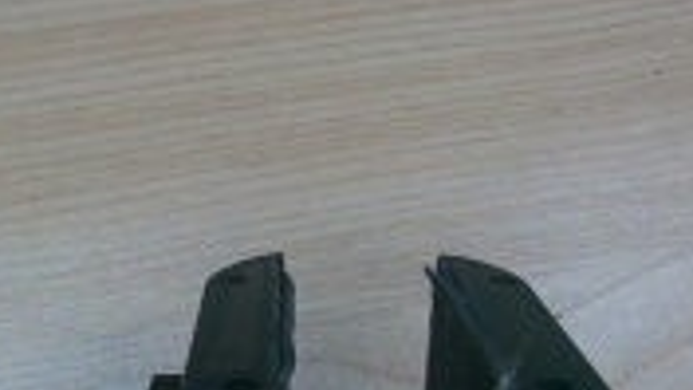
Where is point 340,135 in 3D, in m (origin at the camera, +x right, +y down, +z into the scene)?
(-0.001, -0.010, 0.158)

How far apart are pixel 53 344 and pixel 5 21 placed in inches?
2.83

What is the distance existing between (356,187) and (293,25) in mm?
40

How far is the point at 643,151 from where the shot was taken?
160mm

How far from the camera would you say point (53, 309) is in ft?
0.44

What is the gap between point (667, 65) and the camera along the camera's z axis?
173mm

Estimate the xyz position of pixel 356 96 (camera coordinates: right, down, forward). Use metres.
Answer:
(0.001, -0.018, 0.164)

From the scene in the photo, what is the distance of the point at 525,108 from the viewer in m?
0.17

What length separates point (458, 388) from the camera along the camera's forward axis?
9.0 centimetres

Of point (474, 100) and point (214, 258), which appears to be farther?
point (474, 100)

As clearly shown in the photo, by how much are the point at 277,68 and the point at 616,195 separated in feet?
0.22

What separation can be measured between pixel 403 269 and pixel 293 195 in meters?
0.02

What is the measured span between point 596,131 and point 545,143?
0.01 metres

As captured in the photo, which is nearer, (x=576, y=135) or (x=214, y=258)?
(x=214, y=258)

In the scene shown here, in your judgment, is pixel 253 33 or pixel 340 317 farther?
pixel 253 33

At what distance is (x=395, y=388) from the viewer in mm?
130

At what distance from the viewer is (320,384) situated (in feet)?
0.42

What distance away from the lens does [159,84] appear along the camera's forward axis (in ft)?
0.53

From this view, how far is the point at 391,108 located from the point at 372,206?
0.02 meters

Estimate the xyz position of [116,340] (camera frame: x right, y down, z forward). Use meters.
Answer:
(-0.036, 0.023, 0.131)

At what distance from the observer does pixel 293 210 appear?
148 millimetres
